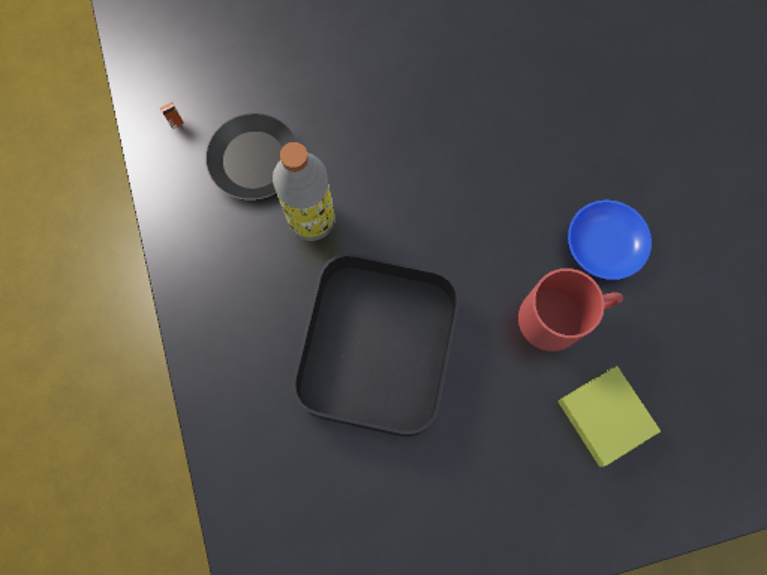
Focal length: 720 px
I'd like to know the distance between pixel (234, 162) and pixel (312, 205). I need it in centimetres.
20.6
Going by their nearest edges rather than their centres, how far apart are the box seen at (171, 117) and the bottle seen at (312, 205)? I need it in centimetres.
20.1
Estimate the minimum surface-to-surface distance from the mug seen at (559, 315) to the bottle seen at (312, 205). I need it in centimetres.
27.5
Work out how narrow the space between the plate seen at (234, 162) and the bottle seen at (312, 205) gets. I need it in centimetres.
2.2
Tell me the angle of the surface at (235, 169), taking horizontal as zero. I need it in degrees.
0
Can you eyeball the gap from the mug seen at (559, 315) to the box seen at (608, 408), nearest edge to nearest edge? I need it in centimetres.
5.1
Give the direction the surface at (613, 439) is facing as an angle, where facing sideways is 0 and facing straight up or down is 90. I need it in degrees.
90
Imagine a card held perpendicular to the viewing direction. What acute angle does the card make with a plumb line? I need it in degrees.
76
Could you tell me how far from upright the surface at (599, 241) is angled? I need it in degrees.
90
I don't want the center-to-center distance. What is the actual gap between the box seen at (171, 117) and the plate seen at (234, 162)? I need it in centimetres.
5.2
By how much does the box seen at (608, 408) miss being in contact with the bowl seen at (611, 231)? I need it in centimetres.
11.4
